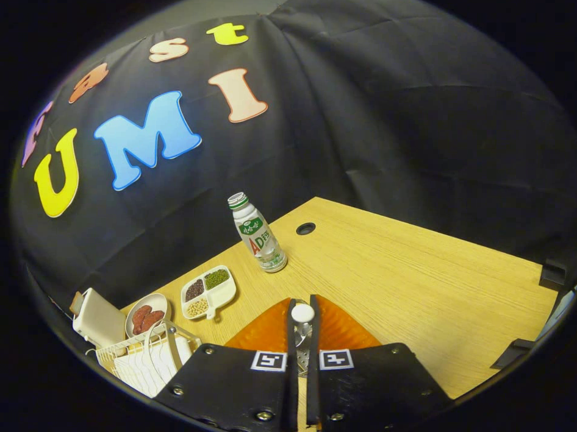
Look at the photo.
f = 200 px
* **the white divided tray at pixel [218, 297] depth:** 14.1 inches
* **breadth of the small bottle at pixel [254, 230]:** 2.2 inches
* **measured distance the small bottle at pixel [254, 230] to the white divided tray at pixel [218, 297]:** 7.4 inches
